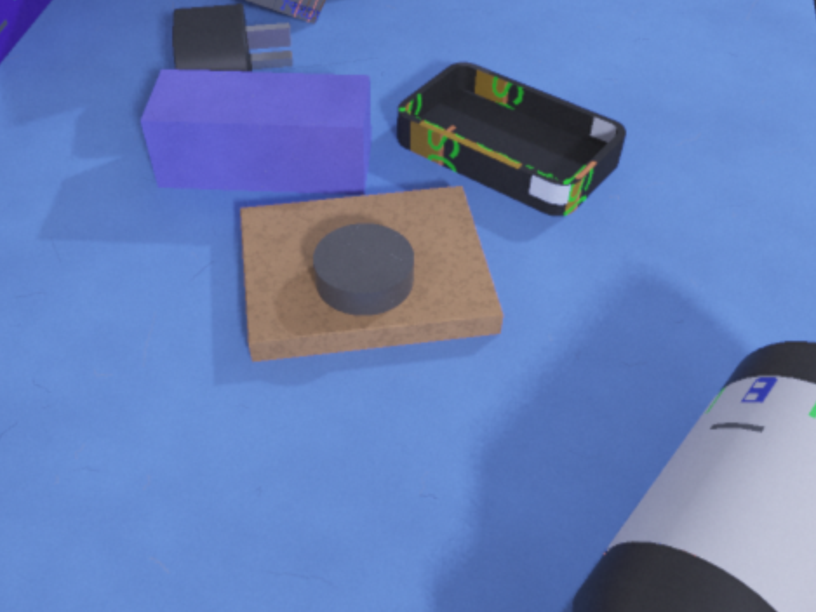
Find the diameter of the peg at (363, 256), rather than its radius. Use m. 0.03m
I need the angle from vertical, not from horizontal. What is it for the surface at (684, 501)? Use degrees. 52°
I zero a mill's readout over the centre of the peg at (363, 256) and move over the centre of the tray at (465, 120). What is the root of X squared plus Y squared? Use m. 0.10m
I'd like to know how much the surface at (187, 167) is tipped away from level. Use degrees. 90°
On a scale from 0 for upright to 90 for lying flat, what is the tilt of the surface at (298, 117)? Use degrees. 88°
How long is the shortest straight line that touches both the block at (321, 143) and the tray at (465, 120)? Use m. 0.01m
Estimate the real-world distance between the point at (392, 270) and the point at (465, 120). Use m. 0.11m
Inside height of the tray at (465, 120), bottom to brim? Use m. 0.01m
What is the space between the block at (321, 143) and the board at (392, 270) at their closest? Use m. 0.01m
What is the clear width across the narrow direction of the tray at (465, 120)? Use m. 0.04m
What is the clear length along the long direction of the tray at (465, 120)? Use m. 0.07m
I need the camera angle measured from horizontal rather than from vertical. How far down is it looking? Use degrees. 46°
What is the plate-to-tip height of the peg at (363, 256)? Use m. 0.01m
